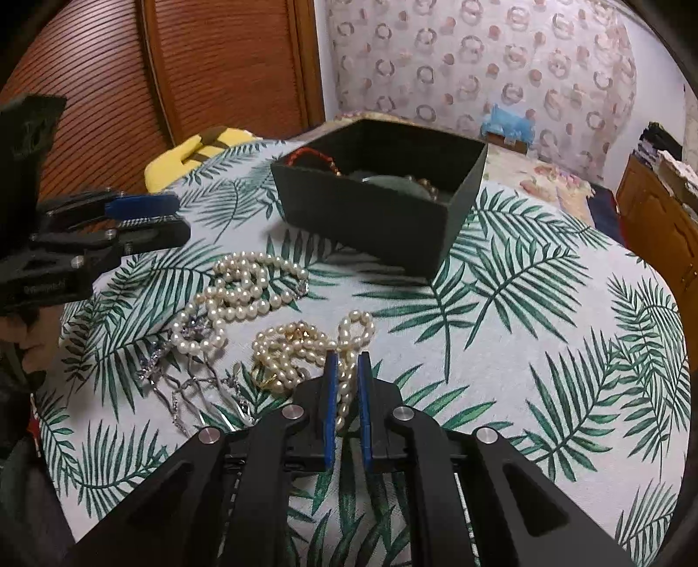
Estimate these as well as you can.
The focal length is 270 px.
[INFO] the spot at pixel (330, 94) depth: 181.4 cm
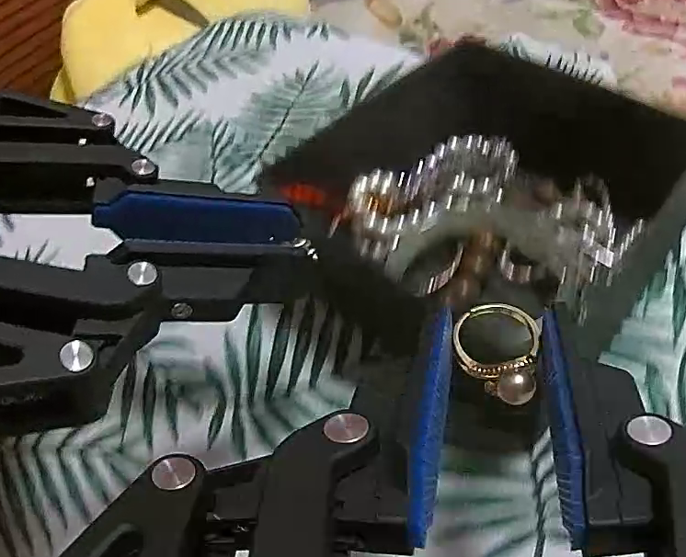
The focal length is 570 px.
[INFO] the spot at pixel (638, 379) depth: 18.3 cm
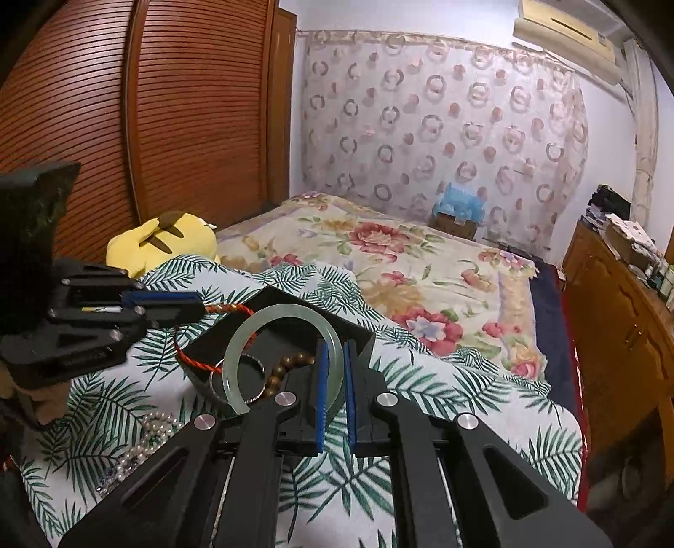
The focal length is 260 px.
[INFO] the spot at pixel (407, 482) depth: 4.5 cm
